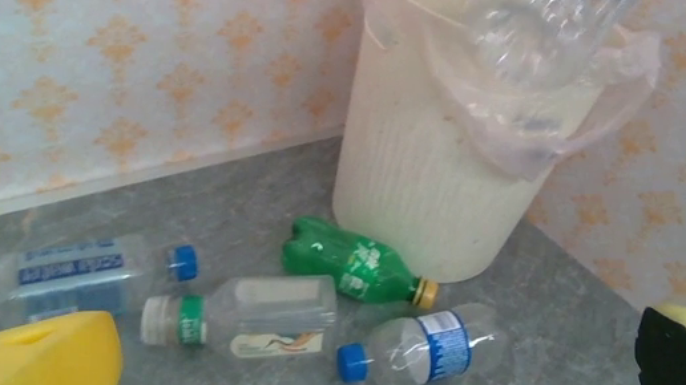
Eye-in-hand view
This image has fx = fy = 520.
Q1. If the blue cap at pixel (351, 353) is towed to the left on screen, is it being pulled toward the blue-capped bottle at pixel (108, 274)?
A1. yes

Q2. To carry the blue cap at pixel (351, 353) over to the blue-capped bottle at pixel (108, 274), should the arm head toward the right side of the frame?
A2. no

